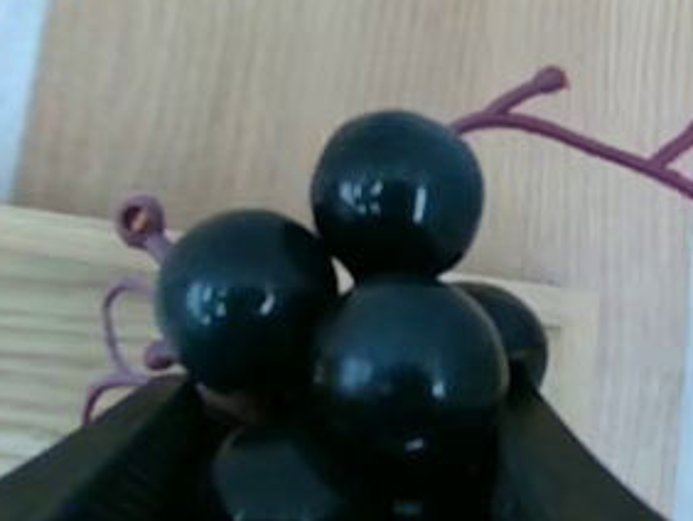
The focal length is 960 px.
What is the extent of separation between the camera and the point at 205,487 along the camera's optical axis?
10.9 centimetres

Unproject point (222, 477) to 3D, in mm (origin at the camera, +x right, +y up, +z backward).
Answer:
(-13, -23, -107)

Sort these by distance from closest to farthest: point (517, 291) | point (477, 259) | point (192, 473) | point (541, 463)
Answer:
point (541, 463) → point (192, 473) → point (517, 291) → point (477, 259)

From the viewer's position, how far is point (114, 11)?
0.212 m

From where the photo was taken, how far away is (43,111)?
0.691 feet

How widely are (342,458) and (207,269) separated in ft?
0.082

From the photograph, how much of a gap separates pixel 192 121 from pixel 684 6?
0.119 metres

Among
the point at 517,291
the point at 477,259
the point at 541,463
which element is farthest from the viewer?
the point at 477,259

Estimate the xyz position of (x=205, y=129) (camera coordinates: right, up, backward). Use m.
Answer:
(-0.031, 0.029, -0.212)

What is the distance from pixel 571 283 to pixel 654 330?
0.023 metres

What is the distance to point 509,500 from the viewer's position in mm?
90

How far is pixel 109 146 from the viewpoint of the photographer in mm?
211

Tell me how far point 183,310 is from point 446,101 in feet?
0.401

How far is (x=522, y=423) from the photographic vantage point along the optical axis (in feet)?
0.342

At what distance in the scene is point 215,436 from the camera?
0.119 m

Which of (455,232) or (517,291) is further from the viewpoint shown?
(517,291)

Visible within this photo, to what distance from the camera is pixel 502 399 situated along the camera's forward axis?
0.345 ft

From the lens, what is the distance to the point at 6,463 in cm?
20.0

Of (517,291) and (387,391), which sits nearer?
(387,391)

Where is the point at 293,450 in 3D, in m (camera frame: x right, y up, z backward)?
(-0.005, -0.020, -0.106)

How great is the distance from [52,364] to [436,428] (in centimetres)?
12.2

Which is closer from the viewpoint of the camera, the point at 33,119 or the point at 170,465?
the point at 170,465
